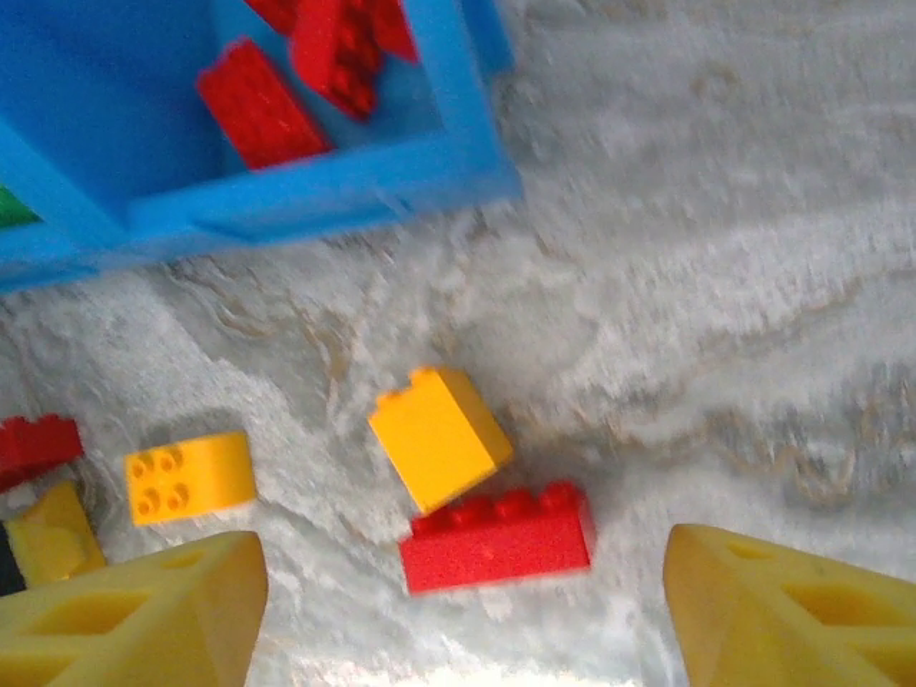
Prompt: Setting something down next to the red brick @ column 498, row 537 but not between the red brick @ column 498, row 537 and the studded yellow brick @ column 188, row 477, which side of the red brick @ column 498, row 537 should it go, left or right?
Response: right

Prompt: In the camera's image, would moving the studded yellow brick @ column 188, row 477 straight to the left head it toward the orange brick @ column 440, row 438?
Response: no

